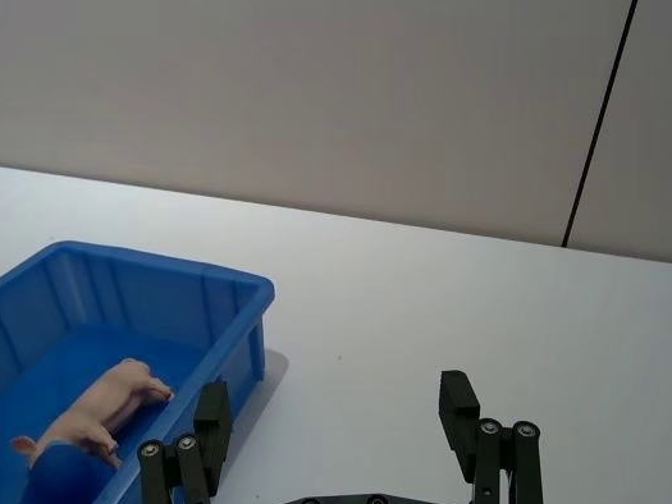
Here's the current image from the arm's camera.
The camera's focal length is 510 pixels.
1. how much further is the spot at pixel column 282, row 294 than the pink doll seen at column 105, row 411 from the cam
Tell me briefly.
Looks like 14.9 centimetres.
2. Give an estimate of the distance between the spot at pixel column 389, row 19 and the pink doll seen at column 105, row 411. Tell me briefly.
Close to 38.7 centimetres.
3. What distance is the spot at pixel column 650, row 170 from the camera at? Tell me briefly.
Approximately 44.9 centimetres.
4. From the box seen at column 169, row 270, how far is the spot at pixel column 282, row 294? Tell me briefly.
I'd say 12.0 centimetres.
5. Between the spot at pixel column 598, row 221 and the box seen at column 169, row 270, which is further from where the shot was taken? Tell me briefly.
I'd go with the spot at pixel column 598, row 221.
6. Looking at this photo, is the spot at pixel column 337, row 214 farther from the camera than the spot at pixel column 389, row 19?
yes
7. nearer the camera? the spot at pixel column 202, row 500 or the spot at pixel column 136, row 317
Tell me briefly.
Closer: the spot at pixel column 202, row 500
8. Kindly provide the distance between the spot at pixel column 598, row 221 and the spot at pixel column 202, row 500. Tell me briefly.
I get 46.6 centimetres.
